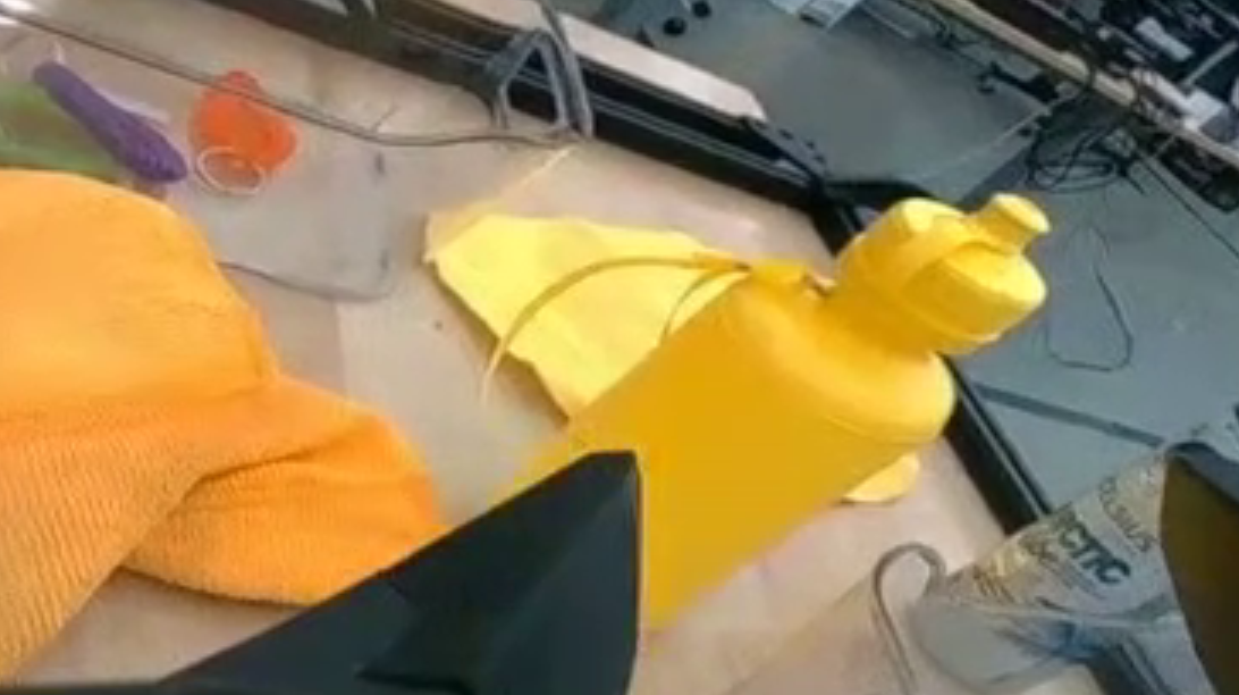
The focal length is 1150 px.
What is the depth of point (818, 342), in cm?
31.6
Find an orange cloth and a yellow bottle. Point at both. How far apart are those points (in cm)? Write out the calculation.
Orange cloth: at (11, 424), depth ≈ 26.3 cm
Yellow bottle: at (791, 390), depth ≈ 31.6 cm
Difference in the image plane ≈ 18.1 cm
Depth difference = 31.6 − 26.3 = 5.3 cm
Total distance = √(difference in the image plane² + depth difference²) = √(18.1² + 5.3²) = 18.9 cm
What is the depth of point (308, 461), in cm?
33.0
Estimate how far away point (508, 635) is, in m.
0.072
